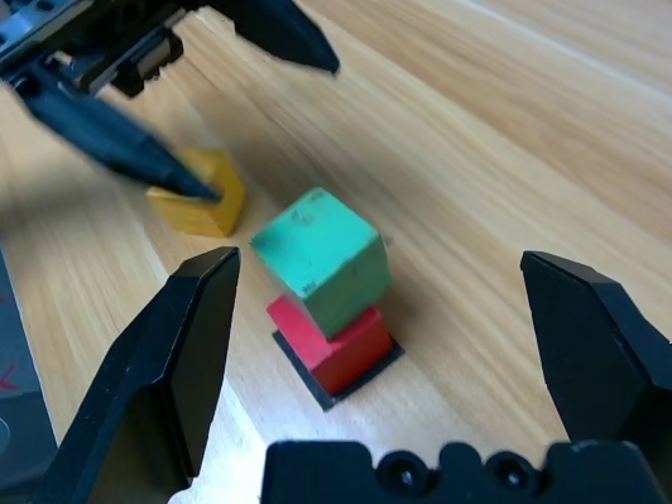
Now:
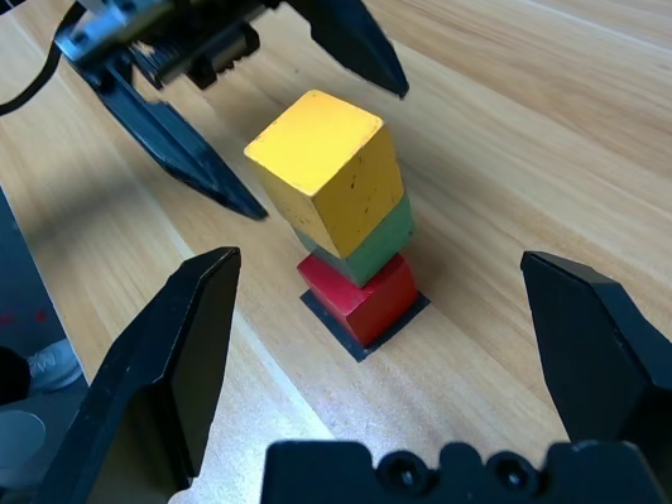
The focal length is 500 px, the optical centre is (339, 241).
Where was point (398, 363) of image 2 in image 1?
[365, 416]
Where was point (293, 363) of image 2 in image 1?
[257, 404]
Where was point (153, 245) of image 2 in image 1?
[127, 260]
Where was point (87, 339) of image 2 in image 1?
[51, 356]
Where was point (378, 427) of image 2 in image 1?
hidden
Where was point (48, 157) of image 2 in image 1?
[32, 154]
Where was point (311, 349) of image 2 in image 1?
[277, 391]
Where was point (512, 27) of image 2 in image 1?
[518, 60]
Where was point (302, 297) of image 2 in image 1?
[273, 335]
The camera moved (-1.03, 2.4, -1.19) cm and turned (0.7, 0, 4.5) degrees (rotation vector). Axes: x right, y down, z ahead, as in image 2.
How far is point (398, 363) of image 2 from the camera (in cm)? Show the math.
In image 1: (365, 416)
Lens distortion: small
Corrected for the turn = (365, 416) rotated by (-0.7, 0, -4.5) degrees = (379, 420)
Parallax in y = 420 − 363 = 57 px
Pixels from centre = 420 − 241 = 179 px
Depth = (focal length × move down − pixels from centre × move ahead) ÷ parallax = (500 × 2.4 − 179 × (-1.19)) ÷ 57 = (1200 − (-213.01)) ÷ 57 = 1413.01 ÷ 57 = 24.8 cm
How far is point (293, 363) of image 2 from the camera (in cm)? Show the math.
In image 1: (257, 404)
Lens distortion: small
Corrected for the turn = (257, 404) rotated by (-0.7, 0, -4.5) degrees = (270, 417)
Parallax in y = 417 − 363 = 54 px
Pixels from centre = 417 − 241 = 176 px
Depth = (focal length × move down − pixels from centre × move ahead) ÷ parallax = (500 × 2.4 − 176 × (-1.19)) ÷ 54 = (1200 − (-209.44)) ÷ 54 = 1409.44 ÷ 54 = 26.1 cm
